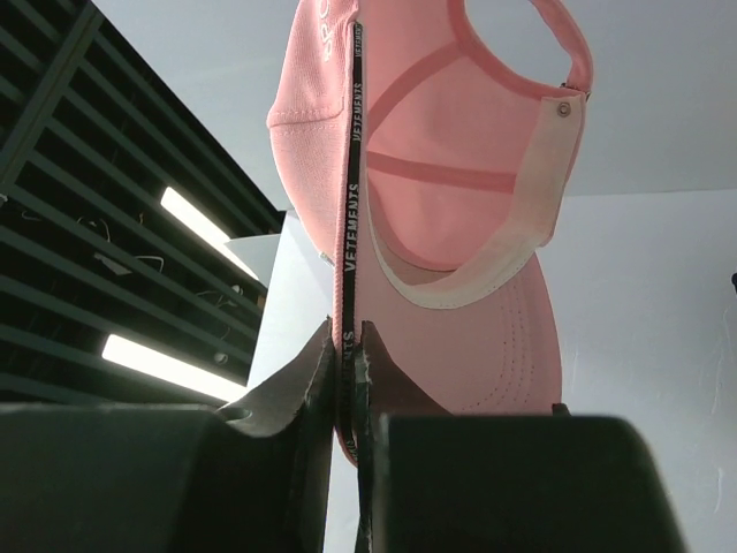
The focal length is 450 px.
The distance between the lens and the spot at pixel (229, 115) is 795 millimeters.
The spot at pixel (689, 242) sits 746 millimeters from the camera.
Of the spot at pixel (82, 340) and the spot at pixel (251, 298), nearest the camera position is the spot at pixel (82, 340).
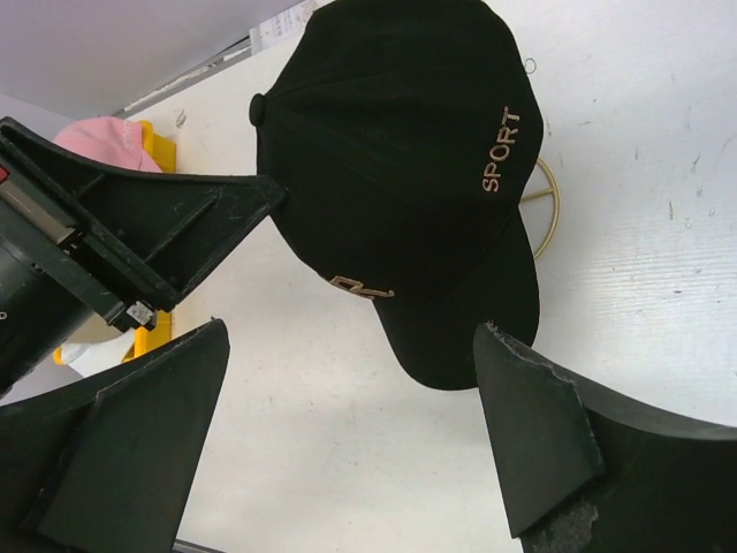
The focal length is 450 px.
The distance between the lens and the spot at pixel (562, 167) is 427 millimeters.
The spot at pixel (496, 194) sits 248 millimeters from the camera.
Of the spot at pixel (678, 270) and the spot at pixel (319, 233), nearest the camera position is the spot at pixel (319, 233).
